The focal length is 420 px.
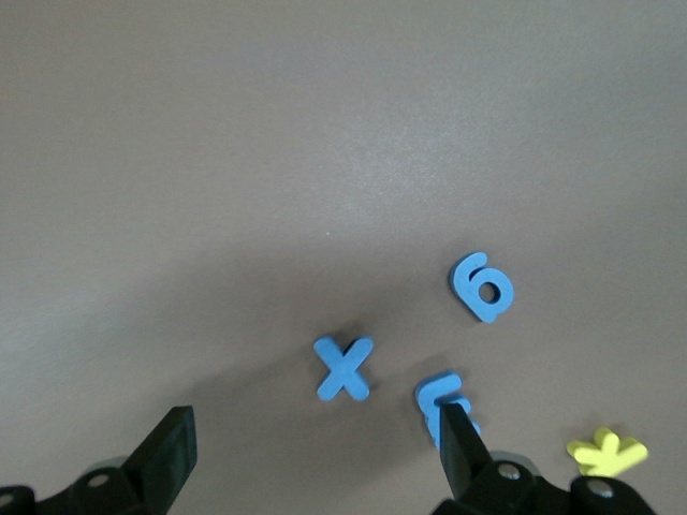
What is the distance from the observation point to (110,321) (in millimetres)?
213

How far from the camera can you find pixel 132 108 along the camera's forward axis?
20.5 cm

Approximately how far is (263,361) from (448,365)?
97mm

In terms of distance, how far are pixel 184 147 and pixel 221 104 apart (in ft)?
0.09

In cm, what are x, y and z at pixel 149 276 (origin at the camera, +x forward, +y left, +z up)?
(21.2, 10.1, -0.9)

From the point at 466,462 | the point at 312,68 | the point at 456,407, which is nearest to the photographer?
the point at 466,462

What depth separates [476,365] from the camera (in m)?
0.22

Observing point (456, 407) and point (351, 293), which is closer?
point (456, 407)

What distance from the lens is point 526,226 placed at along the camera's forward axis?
21.3 centimetres

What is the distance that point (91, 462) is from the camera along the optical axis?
0.22 meters

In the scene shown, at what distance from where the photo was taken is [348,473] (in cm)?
22.2

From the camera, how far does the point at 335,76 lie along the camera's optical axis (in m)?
0.21

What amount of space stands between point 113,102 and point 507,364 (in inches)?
9.51

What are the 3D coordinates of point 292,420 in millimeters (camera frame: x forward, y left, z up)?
(219, 28, -85)

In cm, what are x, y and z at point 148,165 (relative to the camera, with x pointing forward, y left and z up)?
(20.8, 9.9, 4.7)

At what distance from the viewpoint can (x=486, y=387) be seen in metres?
0.22

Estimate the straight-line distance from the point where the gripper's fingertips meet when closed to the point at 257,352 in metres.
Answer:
0.06

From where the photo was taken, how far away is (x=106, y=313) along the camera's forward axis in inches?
8.39

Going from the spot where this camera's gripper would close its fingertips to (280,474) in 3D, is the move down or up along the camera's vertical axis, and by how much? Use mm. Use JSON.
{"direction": "down", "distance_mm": 56}

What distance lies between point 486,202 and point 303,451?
0.532ft

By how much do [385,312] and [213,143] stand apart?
0.402 ft

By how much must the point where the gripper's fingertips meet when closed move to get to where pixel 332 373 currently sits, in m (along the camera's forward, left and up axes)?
(0.047, -0.004, 0.002)

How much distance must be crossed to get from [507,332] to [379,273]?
0.07m

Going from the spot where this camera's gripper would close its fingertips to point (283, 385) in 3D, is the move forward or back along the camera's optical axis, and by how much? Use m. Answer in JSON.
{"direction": "forward", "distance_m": 0.054}

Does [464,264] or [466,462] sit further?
[464,264]

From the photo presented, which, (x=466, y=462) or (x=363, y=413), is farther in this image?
(x=363, y=413)

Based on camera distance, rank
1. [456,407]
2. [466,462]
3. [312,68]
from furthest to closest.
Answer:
[312,68], [456,407], [466,462]
